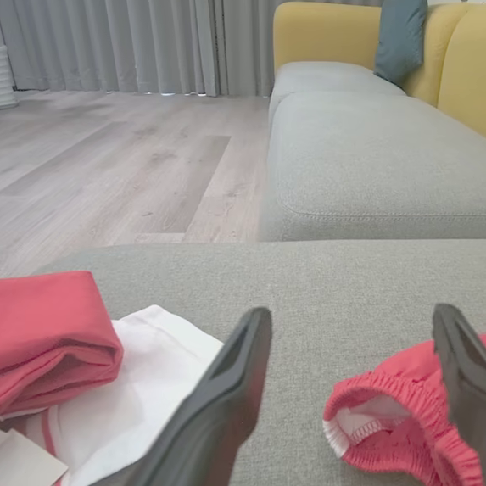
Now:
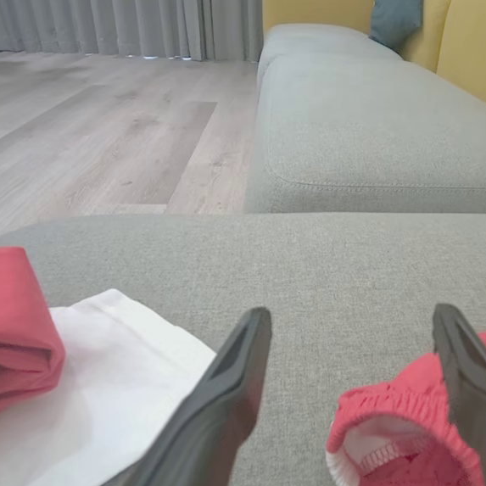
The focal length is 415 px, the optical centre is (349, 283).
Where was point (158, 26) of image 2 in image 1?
[175, 65]
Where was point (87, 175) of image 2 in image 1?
[110, 206]
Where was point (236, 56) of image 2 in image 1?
[248, 92]
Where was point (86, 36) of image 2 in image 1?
[108, 75]
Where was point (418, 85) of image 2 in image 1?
[419, 119]
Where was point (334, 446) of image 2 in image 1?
[329, 416]
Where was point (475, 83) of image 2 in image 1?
[472, 116]
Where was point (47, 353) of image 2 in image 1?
[113, 351]
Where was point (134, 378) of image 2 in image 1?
[174, 374]
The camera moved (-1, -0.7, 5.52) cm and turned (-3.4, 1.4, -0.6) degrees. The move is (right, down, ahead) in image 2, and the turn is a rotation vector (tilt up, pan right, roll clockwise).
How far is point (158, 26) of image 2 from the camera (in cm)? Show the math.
Match in image 1: (175, 65)
Lens distortion: too large to triangulate
Depth ≈ 307.4 cm
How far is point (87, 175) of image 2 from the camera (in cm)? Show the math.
Match in image 1: (110, 206)
Lens distortion: small
Without the rotation = (110, 206) rotated by (3.4, -1.4, 0.6) degrees = (94, 176)
Disparity in x = 94 - 87 = 7 px, too small to triangulate
Depth ≈ 130.8 cm
